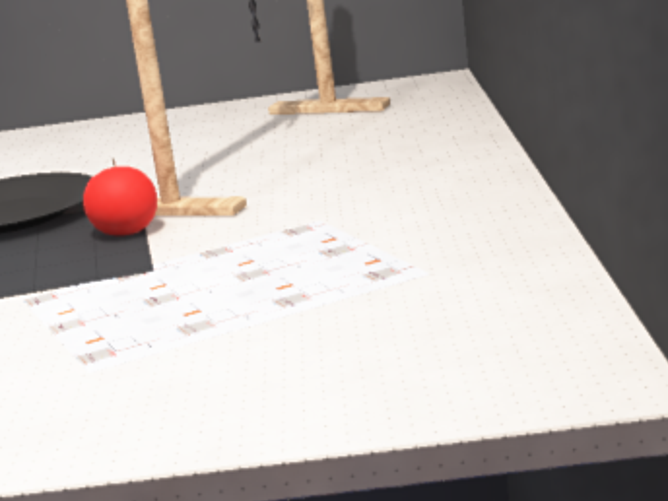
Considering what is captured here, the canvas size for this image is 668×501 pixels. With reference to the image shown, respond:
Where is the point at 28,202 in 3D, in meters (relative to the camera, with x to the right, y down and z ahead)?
(-0.340, -0.053, 1.499)

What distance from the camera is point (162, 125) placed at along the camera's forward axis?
1.369 m

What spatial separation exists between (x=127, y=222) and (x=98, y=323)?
0.707 feet

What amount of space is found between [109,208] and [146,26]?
186mm

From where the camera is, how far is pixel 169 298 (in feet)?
3.796

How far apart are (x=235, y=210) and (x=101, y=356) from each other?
0.349 meters

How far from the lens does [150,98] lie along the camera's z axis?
1.359 m

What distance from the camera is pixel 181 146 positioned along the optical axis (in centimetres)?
168.9

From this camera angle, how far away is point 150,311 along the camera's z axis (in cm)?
113.1

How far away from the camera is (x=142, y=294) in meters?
1.175

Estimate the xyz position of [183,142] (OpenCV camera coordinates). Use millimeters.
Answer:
(-190, -136, 1708)

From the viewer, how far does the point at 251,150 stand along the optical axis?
1623 millimetres

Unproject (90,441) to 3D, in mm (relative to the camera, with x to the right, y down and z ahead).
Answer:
(-163, 128, 904)

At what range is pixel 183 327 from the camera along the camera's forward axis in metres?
1.087

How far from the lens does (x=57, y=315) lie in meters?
1.150
